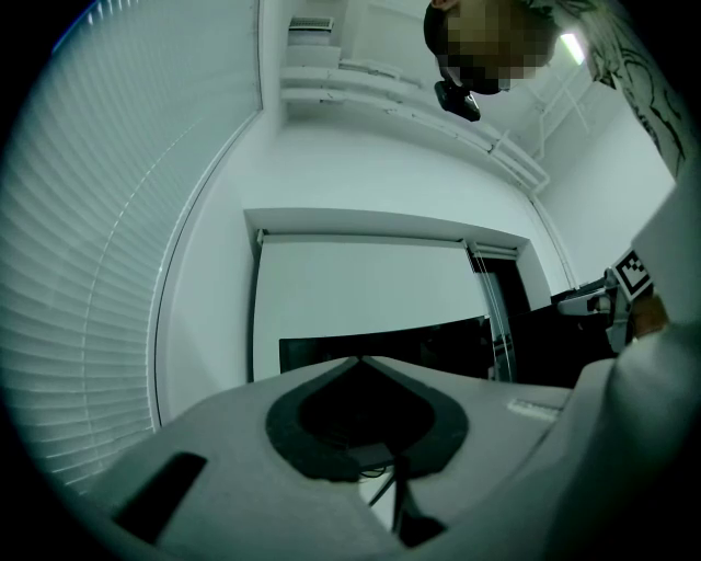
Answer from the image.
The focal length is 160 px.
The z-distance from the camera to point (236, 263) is 0.601 meters.
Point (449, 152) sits 1.359 meters from the camera.
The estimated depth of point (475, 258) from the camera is 1.067 meters.
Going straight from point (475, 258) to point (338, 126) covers 1.552 meters.
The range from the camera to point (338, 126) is 1.124 meters.
